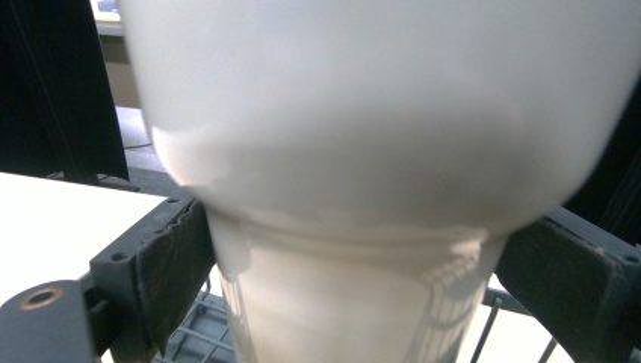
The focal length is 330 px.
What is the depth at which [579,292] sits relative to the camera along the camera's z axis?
2.64 inches

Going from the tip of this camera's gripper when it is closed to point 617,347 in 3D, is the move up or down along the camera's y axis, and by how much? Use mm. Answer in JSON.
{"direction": "down", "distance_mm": 26}

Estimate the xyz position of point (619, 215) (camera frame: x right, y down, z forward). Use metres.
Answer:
(0.906, 0.104, 0.988)

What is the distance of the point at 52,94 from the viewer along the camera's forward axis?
48.09 inches

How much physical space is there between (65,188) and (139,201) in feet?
0.367

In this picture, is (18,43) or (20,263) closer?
(20,263)

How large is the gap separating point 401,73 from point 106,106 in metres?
1.512

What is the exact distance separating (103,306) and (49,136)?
1646 mm

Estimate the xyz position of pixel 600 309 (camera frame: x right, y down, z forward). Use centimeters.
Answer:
(5.4, 2.5, 6.3)

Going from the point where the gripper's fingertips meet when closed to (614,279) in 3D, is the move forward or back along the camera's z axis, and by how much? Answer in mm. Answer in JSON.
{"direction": "back", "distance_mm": 52}

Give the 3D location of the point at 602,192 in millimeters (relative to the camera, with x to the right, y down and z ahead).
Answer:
(912, 38, 1053)

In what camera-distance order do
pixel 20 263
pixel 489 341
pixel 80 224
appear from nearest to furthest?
pixel 489 341 → pixel 20 263 → pixel 80 224

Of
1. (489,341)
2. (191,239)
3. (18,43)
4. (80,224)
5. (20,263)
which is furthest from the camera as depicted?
(18,43)

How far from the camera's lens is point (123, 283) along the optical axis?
0.063 m

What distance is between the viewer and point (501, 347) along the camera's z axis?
0.800 ft

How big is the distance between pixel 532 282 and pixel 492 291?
0.085 meters

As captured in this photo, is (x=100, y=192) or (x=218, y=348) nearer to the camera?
(x=218, y=348)

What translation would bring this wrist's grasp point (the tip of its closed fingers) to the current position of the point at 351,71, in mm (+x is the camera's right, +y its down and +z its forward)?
(-5, -20, -71)

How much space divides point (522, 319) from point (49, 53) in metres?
1.570

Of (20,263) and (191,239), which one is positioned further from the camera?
(20,263)

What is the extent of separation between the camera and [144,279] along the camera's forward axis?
6.4 centimetres

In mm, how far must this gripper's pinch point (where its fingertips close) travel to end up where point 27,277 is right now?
327

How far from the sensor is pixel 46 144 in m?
1.336

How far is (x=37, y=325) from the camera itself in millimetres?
54

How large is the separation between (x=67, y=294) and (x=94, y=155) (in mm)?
1591

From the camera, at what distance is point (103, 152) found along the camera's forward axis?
53.59 inches

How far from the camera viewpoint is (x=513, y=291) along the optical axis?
0.084 m
